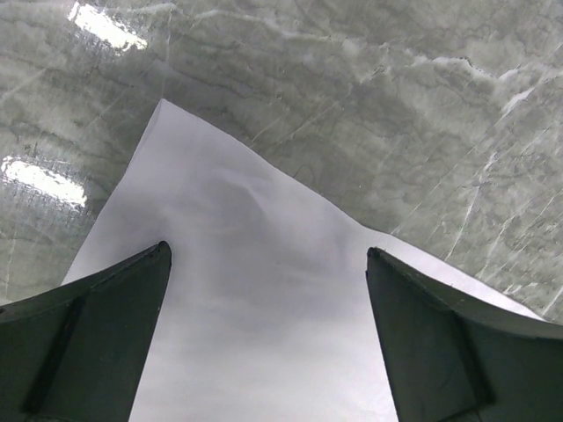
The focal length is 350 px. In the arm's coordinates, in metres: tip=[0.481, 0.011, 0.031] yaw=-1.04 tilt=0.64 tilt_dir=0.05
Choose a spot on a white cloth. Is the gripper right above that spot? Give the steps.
White cloth: at (266, 334)
Spot straight below the gripper: (256, 239)
Error right in the image ≈ 0.006 m
Error up in the image ≈ -0.058 m
Image right, in the arm's axes = (cos(yaw), sin(yaw)) = (cos(-1.04), sin(-1.04)) = (0.506, -0.862)
Image up, in the arm's axes = (-sin(yaw), cos(yaw)) = (0.862, 0.506)
Move = error right × image right + error up × image up = 0.006 × (0.506, -0.862) + (-0.058) × (0.862, 0.506) = (-0.047, -0.035) m
Goal = tip + move = (0.481, 0.011) + (-0.047, -0.035) = (0.434, -0.024) m
Distance to move = √((-0.047)² + (-0.035)²) = 0.059 m
Lined up (within 0.02 m)? 0.059 ≥ 0.02, so no
